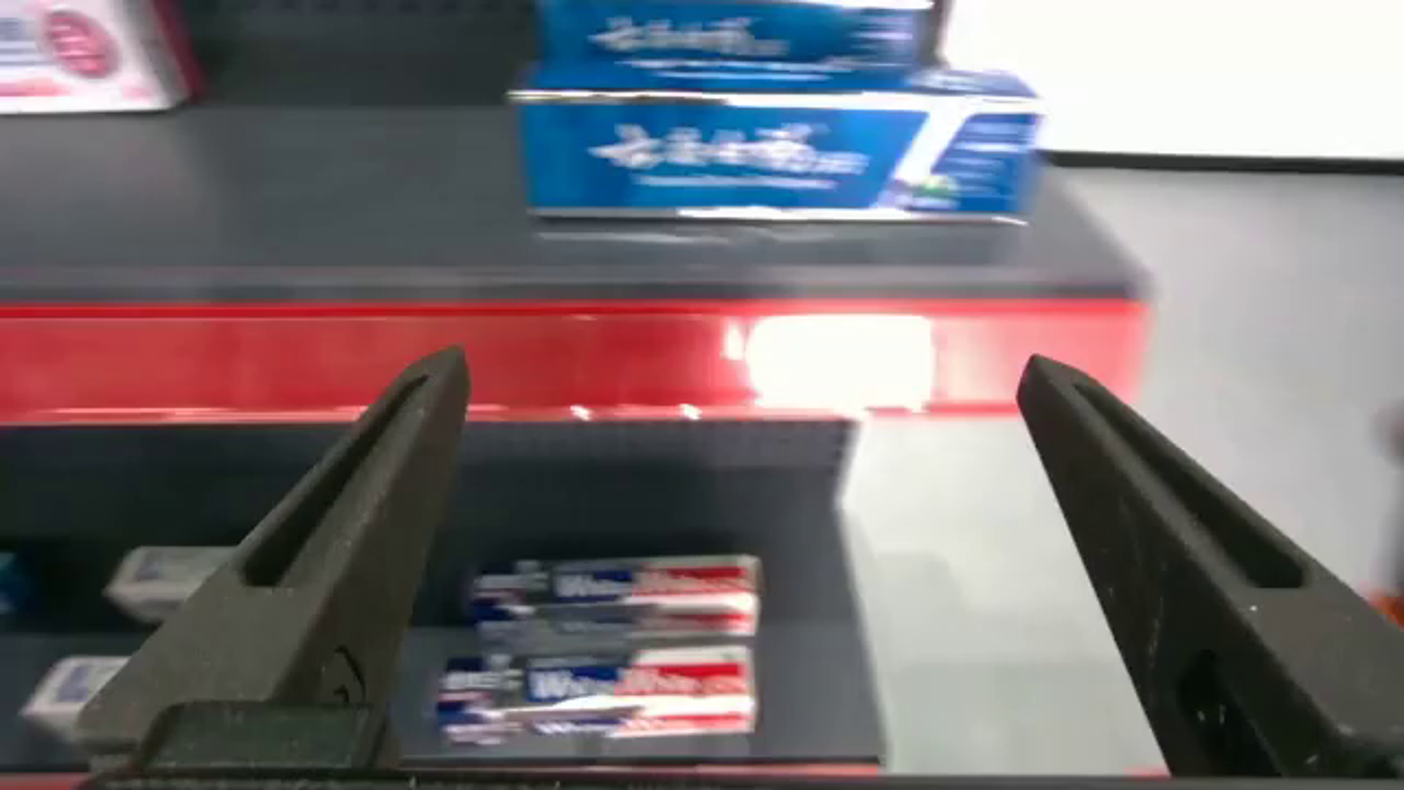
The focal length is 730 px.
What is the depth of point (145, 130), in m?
0.305
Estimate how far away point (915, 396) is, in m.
0.248
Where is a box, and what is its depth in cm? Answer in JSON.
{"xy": [661, 139], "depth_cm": 23.6}
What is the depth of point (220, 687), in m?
0.065
